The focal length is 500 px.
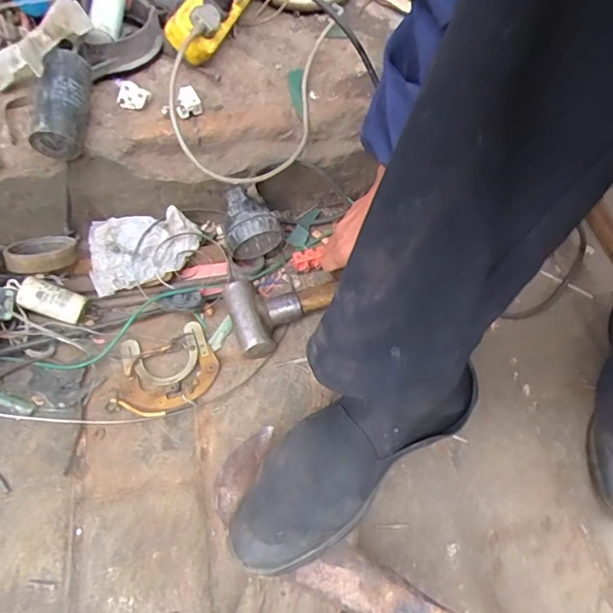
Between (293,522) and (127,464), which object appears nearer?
(293,522)

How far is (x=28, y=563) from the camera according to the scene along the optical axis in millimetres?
464

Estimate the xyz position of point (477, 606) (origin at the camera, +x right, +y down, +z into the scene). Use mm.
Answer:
(161, 282, 467)

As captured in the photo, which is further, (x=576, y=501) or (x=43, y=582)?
(x=576, y=501)

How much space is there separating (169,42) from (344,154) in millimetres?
253

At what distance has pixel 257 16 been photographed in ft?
2.274

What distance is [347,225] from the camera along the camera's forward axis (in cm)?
54.7

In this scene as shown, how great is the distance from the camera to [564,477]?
0.536 m

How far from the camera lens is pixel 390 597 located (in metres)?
0.398

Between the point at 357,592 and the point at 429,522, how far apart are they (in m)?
0.132

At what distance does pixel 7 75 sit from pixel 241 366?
42.6cm

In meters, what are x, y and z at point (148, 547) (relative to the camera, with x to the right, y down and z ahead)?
(-0.152, 0.232, 0.477)

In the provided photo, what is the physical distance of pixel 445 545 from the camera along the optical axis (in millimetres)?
493

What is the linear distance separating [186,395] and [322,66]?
44.1cm

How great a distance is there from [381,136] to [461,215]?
0.789ft

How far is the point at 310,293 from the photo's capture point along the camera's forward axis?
1.992 feet

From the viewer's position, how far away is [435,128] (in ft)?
0.682

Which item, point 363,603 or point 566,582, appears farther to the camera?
point 566,582

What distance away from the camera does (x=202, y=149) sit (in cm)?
60.3

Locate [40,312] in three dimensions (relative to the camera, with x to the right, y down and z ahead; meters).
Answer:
(-0.306, 0.007, 0.571)

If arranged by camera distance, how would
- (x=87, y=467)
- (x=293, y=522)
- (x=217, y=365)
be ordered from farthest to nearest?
1. (x=217, y=365)
2. (x=87, y=467)
3. (x=293, y=522)

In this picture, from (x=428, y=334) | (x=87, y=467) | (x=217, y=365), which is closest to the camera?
(x=428, y=334)

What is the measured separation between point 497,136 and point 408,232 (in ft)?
0.181
